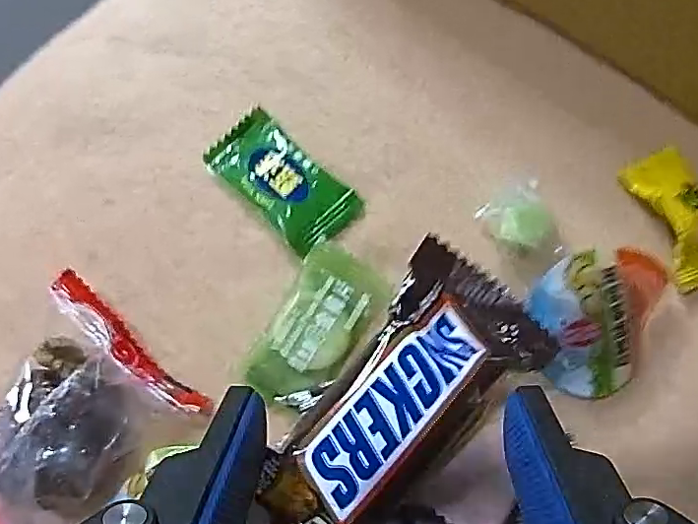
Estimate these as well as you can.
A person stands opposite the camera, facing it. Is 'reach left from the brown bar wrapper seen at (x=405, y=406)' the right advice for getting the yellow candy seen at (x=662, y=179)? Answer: Yes.
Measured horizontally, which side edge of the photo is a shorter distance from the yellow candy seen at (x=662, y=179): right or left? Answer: Right.
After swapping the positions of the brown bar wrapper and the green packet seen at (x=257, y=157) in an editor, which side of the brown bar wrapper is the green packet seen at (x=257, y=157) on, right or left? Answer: Right.
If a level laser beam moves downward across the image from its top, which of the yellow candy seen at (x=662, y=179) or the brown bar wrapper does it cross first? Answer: The yellow candy.
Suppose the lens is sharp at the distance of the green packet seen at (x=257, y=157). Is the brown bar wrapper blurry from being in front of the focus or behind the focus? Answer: In front of the focus.
